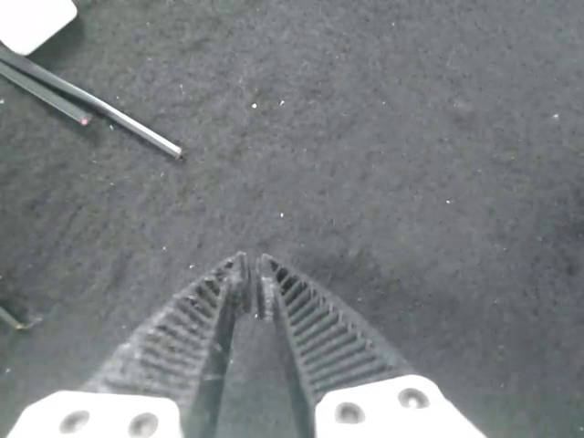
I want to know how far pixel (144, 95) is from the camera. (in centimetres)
16.2 cm
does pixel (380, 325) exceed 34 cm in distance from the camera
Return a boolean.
false
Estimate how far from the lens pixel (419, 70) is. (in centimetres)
16.8 cm
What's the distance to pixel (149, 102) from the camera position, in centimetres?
16.2 cm
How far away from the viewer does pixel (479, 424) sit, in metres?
0.147 m
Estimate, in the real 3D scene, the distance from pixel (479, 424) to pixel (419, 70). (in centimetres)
13.5 cm
